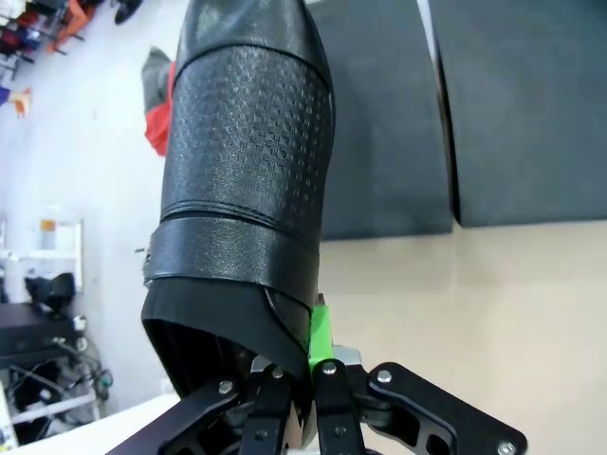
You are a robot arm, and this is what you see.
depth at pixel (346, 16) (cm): 30.4
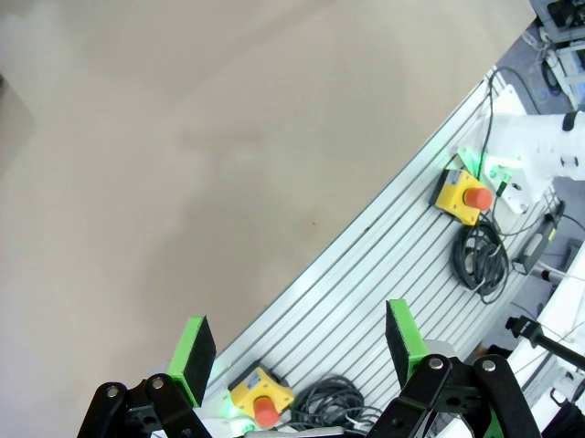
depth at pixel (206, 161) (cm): 32.3
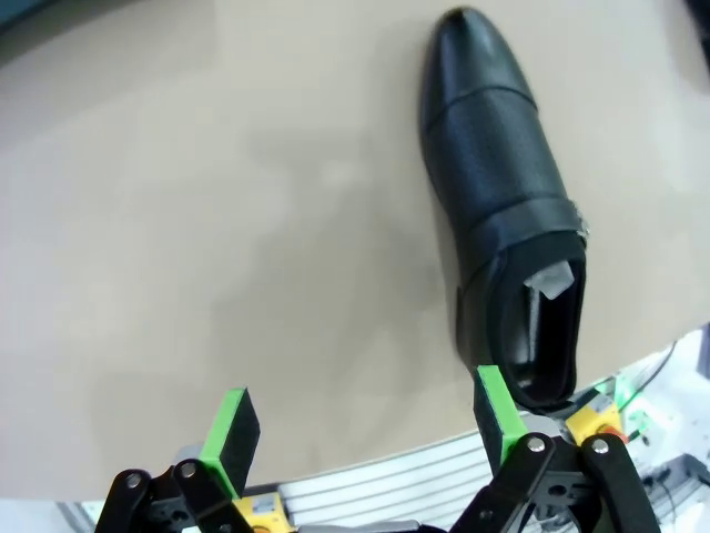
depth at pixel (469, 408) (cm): 32.1
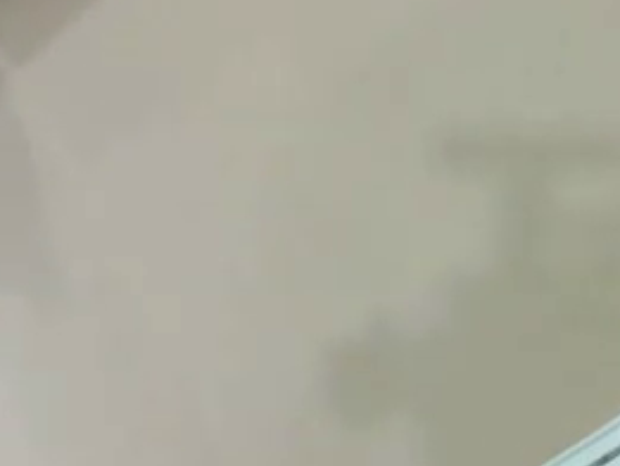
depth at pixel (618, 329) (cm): 38.6
